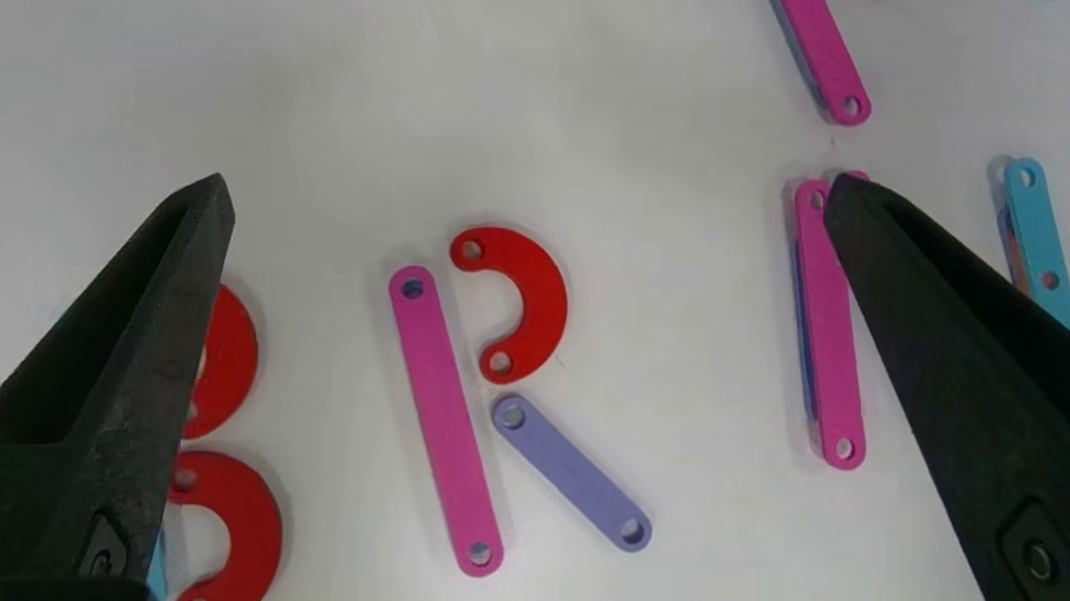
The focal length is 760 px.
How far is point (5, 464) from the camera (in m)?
0.073
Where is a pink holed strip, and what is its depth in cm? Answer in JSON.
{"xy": [821, 276], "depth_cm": 34.4}
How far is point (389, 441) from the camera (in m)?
0.323
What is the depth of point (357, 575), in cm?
31.4
